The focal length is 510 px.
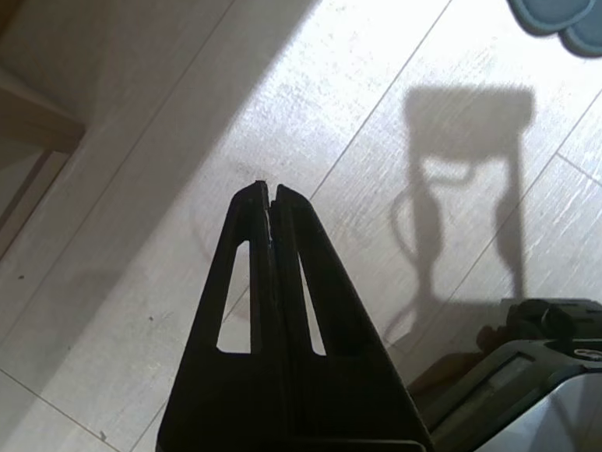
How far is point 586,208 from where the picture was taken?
62.4 centimetres

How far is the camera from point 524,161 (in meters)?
0.611

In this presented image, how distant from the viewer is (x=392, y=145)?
23.19 inches

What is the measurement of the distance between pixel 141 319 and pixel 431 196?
1.181 feet

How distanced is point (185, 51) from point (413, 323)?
0.403 meters

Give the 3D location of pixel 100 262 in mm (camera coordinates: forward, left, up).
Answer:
(553, 229, -41)

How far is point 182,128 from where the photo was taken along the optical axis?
21.84 inches

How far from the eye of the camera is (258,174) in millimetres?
573

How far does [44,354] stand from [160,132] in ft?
0.957

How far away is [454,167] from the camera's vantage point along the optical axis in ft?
1.970

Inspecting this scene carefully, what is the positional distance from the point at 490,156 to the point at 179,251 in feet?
1.204

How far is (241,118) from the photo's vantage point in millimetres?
563

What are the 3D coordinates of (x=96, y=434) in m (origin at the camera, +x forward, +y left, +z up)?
(0.566, 0.240, -0.246)

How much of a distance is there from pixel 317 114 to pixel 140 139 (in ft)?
0.658

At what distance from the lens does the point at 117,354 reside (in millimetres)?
563

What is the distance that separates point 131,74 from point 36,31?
11.7 cm

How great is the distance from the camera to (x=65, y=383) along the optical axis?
0.557 m

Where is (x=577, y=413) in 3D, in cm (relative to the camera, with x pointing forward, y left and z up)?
(36.3, -18.1, -12.4)
